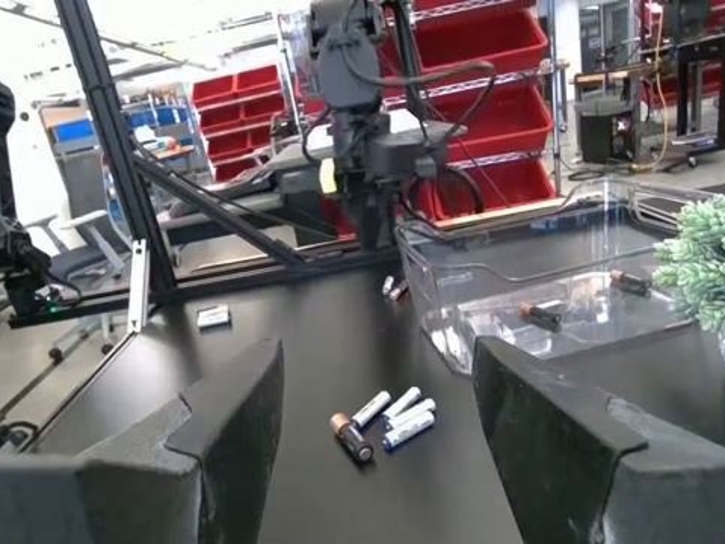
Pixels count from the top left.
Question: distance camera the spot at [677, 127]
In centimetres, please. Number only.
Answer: 366.9

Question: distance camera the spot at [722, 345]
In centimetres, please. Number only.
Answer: 35.5

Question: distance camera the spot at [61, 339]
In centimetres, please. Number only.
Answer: 64.9

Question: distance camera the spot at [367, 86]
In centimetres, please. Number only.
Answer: 45.4

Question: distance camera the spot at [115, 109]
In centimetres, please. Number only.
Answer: 66.8

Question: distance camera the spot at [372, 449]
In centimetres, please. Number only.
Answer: 34.4

